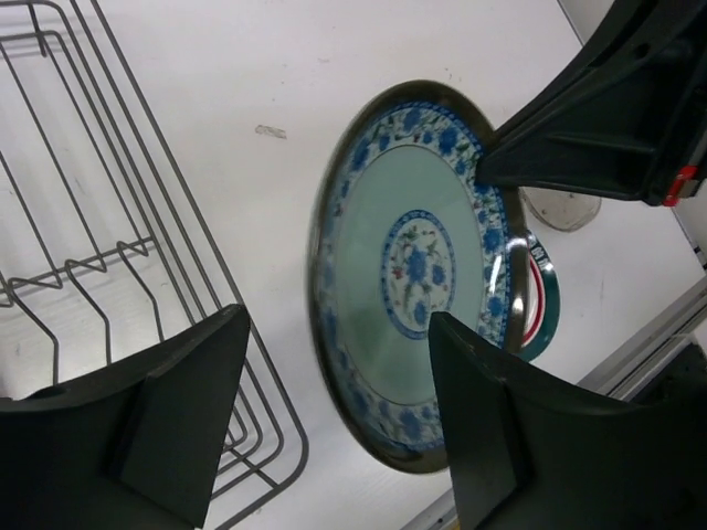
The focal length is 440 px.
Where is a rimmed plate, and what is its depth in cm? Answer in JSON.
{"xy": [411, 242], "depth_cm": 19.3}
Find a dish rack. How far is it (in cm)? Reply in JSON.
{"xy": [114, 264], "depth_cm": 34.4}
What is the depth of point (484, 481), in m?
0.08
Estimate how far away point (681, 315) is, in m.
0.60
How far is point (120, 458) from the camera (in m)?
0.07
